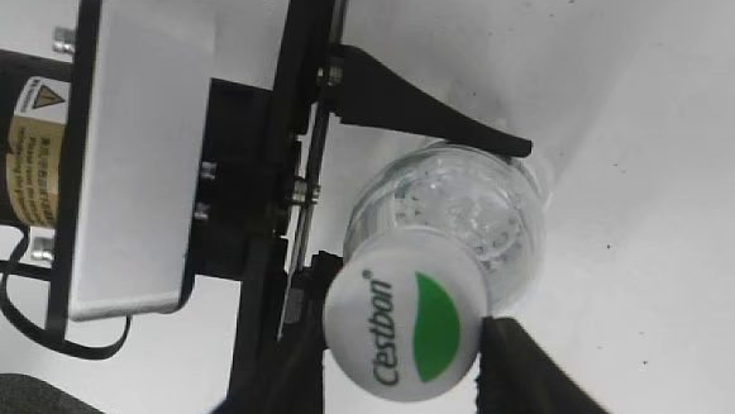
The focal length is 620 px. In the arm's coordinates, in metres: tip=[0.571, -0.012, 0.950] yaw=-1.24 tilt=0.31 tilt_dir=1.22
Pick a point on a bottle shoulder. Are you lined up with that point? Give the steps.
Bottle shoulder: pixel (475, 215)
Where the gripper would land: (402, 366)
Gap right in the image ≈ 0.007 m
Gap up in the image ≈ 0.018 m
Image right, in the arm's axes = (cos(yaw), sin(yaw)) = (cos(-1.24), sin(-1.24)) = (0.325, -0.946)
Image up, in the arm's axes = (-sin(yaw), cos(yaw)) = (0.946, 0.325)
Move = gap right × image right + gap up × image up = 0.007 × (0.325, -0.946) + 0.018 × (0.946, 0.325) = (0.019, -0.001) m
New position = tip + move = (0.571, -0.012) + (0.019, -0.001) = (0.590, -0.013) m
Length of the move = √(0.019² + (-0.001)²) = 0.019 m
Lined up (within 0.02 m)? 0.019 < 0.02, so yes
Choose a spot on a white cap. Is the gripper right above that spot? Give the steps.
White cap: pixel (405, 320)
Where the gripper would land: (402, 366)
Gap right in the image ≈ 0.002 m
Gap up in the image ≈ 0.011 m
Image right, in the arm's axes = (cos(yaw), sin(yaw)) = (cos(-1.24), sin(-1.24)) = (0.325, -0.946)
Image up, in the arm's axes = (-sin(yaw), cos(yaw)) = (0.946, 0.325)
Move = gap right × image right + gap up × image up = 0.002 × (0.325, -0.946) + 0.011 × (0.946, 0.325) = (0.011, 0.002) m
New position = tip + move = (0.571, -0.012) + (0.011, 0.002) = (0.582, -0.010) m
Length of the move = √(0.011² + 0.002²) = 0.011 m
Lined up (within 0.02 m)? 0.011 < 0.02, so yes
